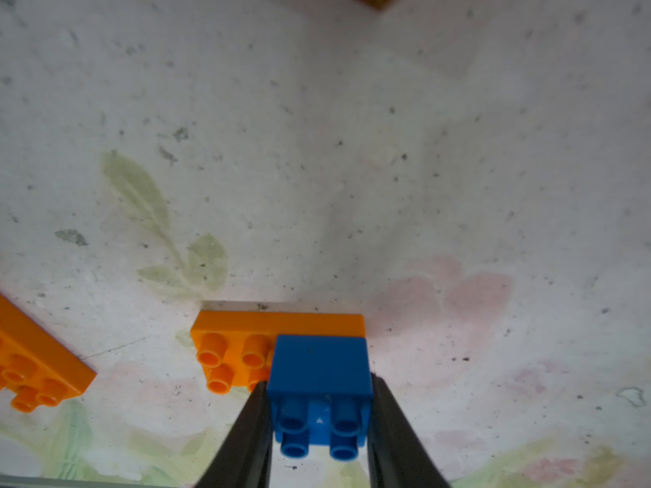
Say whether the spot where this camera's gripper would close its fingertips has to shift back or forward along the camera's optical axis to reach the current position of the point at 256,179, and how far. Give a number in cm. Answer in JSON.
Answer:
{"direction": "back", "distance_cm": 1.8}

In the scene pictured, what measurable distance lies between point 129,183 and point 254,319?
0.059 meters

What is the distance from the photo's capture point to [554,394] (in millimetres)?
129

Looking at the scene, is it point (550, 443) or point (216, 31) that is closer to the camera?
point (216, 31)

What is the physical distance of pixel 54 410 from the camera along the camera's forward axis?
148mm

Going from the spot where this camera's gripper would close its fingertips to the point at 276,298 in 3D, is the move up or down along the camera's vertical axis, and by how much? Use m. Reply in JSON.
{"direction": "up", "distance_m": 0.030}

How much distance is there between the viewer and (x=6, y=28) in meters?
0.060

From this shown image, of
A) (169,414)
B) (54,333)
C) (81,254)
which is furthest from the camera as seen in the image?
(169,414)

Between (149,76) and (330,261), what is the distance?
0.069 m

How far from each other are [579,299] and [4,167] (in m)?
0.190

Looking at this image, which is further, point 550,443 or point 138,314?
point 550,443

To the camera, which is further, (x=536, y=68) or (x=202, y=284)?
(x=202, y=284)

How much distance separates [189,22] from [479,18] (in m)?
0.064

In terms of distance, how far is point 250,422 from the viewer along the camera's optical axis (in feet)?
0.242

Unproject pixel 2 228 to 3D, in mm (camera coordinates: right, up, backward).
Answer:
(-109, 5, -88)

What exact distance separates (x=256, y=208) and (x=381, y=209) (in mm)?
38

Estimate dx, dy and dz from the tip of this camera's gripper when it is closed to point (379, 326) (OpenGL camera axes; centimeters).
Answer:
(2.4, 1.9, -1.2)

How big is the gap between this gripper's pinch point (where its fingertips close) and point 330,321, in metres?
0.024

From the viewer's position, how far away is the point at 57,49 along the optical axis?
6.2 cm

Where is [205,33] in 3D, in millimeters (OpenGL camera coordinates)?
(-28, 45, -61)

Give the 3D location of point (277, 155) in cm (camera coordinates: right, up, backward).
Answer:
(-1.3, 2.3, -7.5)

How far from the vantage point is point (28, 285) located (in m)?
0.101

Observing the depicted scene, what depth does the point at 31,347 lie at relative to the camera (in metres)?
0.108

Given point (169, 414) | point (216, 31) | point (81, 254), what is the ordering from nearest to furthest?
point (216, 31), point (81, 254), point (169, 414)

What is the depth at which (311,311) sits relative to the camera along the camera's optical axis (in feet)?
0.345

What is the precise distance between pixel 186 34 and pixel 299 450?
11.3cm

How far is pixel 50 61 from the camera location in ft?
0.208
